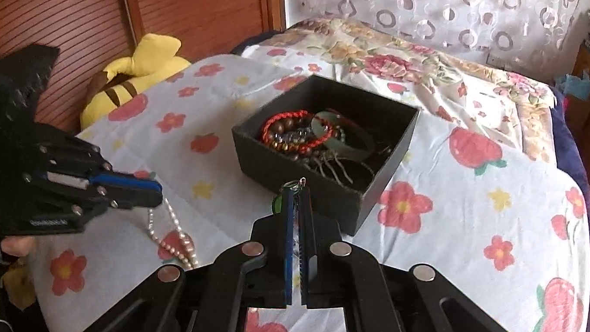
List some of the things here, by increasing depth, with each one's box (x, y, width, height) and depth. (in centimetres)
red braided bracelet: [261, 110, 72, 44], 24.1 cm
green bangle: [311, 111, 65, 51], 24.3 cm
black box: [232, 75, 187, 160], 26.1 cm
yellow plush toy: [80, 33, 110, 97], 64.6 cm
floral blanket: [242, 18, 314, 146], 76.6 cm

